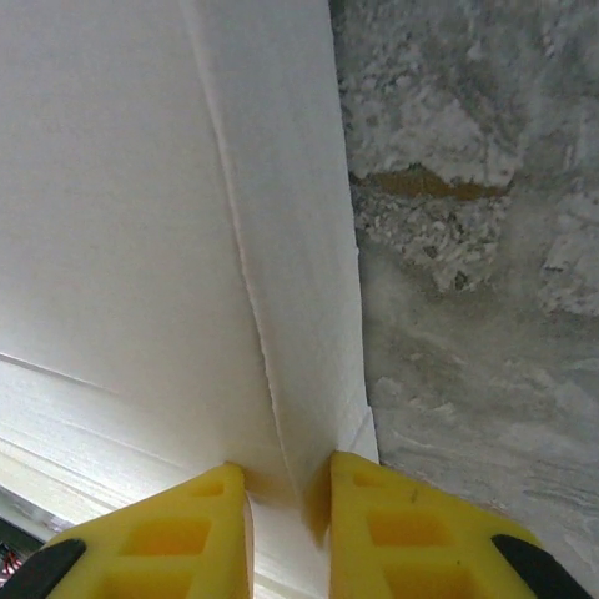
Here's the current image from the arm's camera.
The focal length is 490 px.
Input: Sideways, where's the paper box near column 69, row 187 compared to the fingertips?
(A) right by 36 mm (B) left by 36 mm
Output: (B) left by 36 mm
Input: fingertips to the paper box near column 69, row 187, forward component along the gripper's pointing direction only in mm?
Output: 12 mm
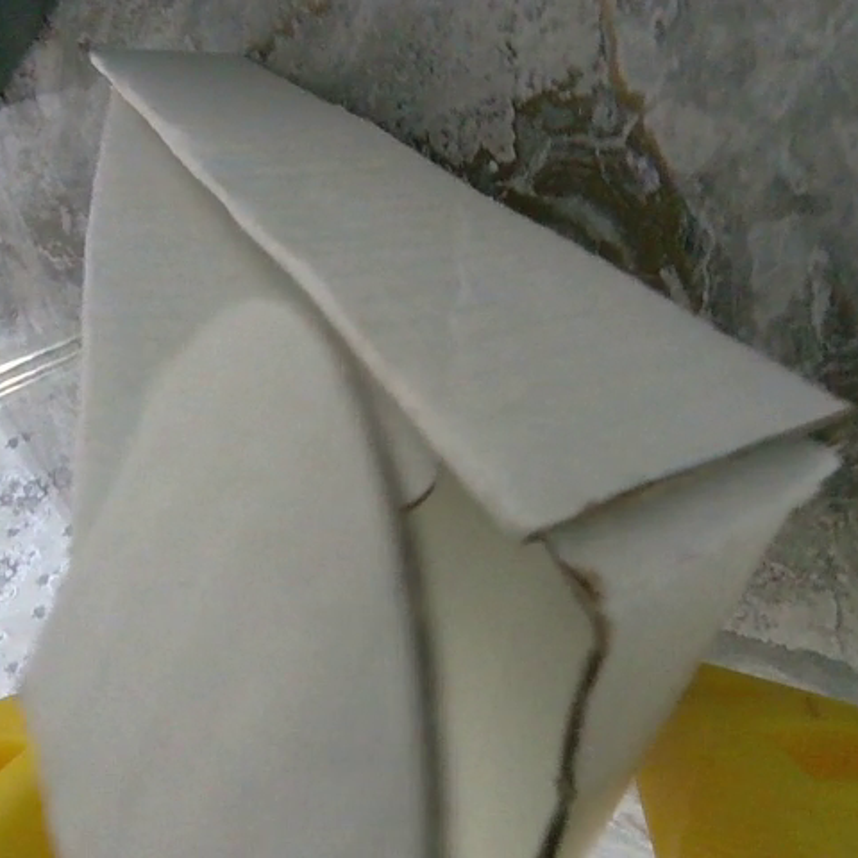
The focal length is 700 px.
Input: Sideways, where's the box near column 438, row 358 compared to the fingertips in mm?
Output: Right by 4 mm
